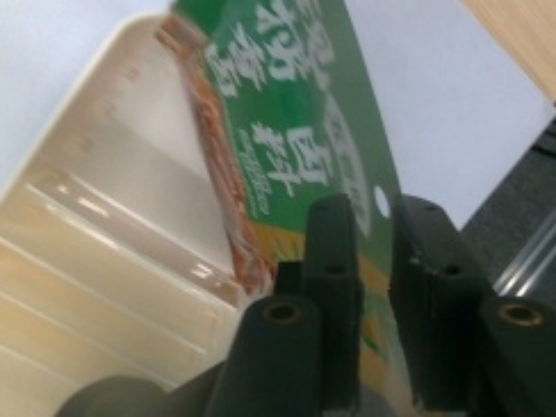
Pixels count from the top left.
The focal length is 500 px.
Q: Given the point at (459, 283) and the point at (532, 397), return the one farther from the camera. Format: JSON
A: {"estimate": "point at (459, 283)"}
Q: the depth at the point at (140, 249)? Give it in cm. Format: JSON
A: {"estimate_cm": 32.2}
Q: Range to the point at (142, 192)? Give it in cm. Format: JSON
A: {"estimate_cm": 31.9}
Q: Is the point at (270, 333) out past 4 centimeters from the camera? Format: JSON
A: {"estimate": true}
